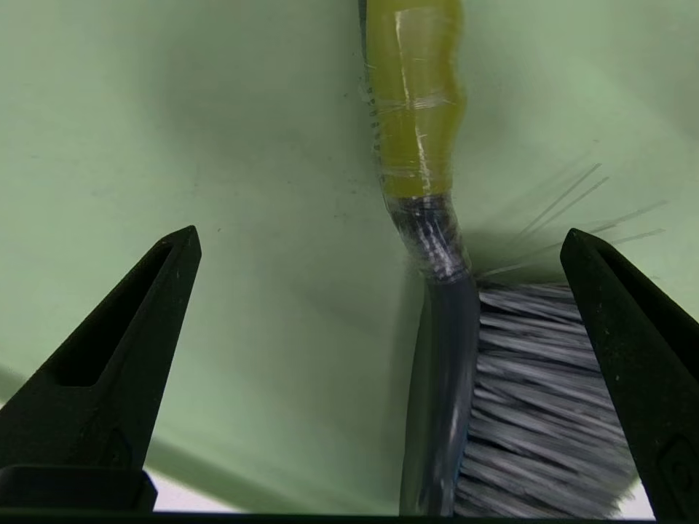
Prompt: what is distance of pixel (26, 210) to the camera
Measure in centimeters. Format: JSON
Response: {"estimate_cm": 18.0}

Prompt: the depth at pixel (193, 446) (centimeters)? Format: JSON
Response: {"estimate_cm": 21.8}

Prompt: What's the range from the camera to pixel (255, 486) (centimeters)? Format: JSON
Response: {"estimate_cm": 22.6}

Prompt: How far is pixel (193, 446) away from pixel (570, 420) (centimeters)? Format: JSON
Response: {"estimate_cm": 16.2}

